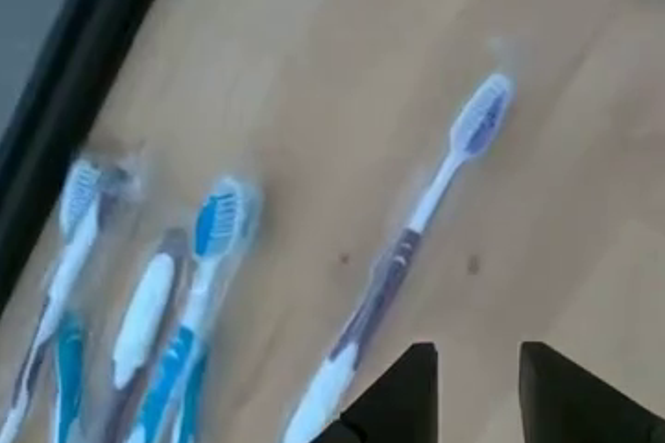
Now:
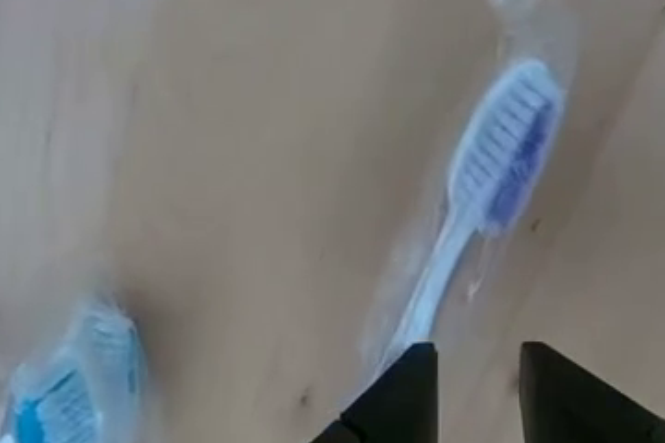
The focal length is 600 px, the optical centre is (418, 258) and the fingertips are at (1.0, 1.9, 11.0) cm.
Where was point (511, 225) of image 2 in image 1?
[478, 154]
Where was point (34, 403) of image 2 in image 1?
[212, 206]
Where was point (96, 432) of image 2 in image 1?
[228, 247]
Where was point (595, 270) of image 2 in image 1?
[524, 193]
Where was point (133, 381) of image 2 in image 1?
[247, 229]
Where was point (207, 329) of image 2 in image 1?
[299, 203]
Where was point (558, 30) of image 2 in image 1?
[518, 59]
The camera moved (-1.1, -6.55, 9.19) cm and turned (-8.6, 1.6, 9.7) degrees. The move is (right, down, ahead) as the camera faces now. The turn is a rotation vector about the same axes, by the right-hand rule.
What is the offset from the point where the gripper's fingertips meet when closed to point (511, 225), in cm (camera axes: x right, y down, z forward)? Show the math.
Same point in image 1: (478, 154)
Lens distortion: small
With the camera's turn undone = (478, 154) rotated by (8.6, -1.6, -9.7) degrees = (436, 51)
Parallax in y = 51 - 225 = -174 px
Pixels from centre = 51 - 258 = -207 px
Depth = (focal length × move down - pixels from centre × move ahead) / parallax = (600 × (-6.55) - (-207) × 9.19) / (-174) = (-3930 - (-1902.33)) / (-174) = -2027.67 / (-174) = 11.7 cm
Right of the camera = (x - centre x) × depth / focal length = (511 - 418) × 11.7 / 600 = 1.8 cm
Down from the camera = (y - centre y) × depth / focal length = (225 - 258) × 11.7 / 600 = -0.6 cm
From the fingertips = (right, down, depth) - fingertips = (1.8, -0.6, 11.7) - (1.0, 1.9, 11.0) = (0.8, -2.5, 0.7) cm
Would the fingertips close on that exact spot? no
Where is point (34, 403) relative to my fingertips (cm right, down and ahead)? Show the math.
Same point in image 1: (212, 206)
Lens distortion: small
With the camera's turn undone = (212, 206) rotated by (8.6, -1.6, -9.7) degrees = (175, 151)
Parallax in y = 151 - 403 = -252 px
Pixels from centre = 151 - 258 = -107 px
Depth = (focal length × move down - pixels from centre × move ahead) / parallax = (600 × (-6.55) - (-107) × 9.19) / (-252) = (-3930 - (-983.33)) / (-252) = -2946.67 / (-252) = 11.7 cm
Right of the camera = (x - centre x) × depth / focal length = (34 - 418) × 11.7 / 600 = -7.5 cm
Down from the camera = (y - centre y) × depth / focal length = (403 - 258) × 11.7 / 600 = 2.8 cm
From the fingertips = (right, down, depth) - fingertips = (-7.5, 2.8, 11.7) - (1.0, 1.9, 11.0) = (-8.5, 0.9, 0.7) cm
Would the fingertips close on that exact spot? no
